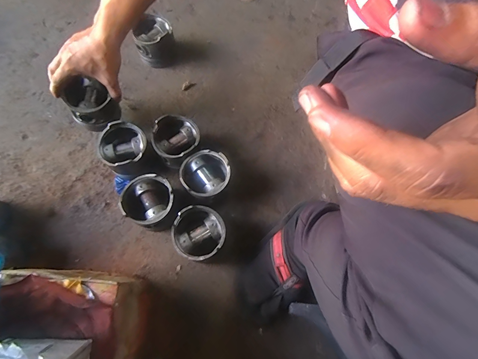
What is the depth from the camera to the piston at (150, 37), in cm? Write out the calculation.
Opposite edges: (153, 14), (153, 67)
Real span parallel to the image plane ≈ 13.0 cm
Span in pixels = 67 - 14 = 53 px
Focal length ≈ 280 px
Depth = focal length × real span / span in pixels = 280 × 13.0 / 53 = 68.7 cm
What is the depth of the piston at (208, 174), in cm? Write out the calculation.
Opposite edges: (179, 174), (231, 174)
Real span parallel to the image plane ≈ 10.6 cm
Span in pixels = 231 - 179 = 52 px
Depth = focal length × real span / span in pixels = 280 × 10.6 / 52 = 57.1 cm
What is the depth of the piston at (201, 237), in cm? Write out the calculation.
Opposite edges: (198, 205), (198, 261)
Real span parallel to the image plane ≈ 10.6 cm
Span in pixels = 261 - 205 = 56 px
Depth = focal length × real span / span in pixels = 280 × 10.6 / 56 = 53.0 cm
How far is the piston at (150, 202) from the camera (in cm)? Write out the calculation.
Opposite edges: (149, 173), (150, 230)
Real span parallel to the image plane ≈ 11.0 cm
Span in pixels = √((150 - 149)² + (230 - 173)²) = 57 px
Depth = focal length × real span / span in pixels = 280 × 11.0 / 57 = 54.0 cm
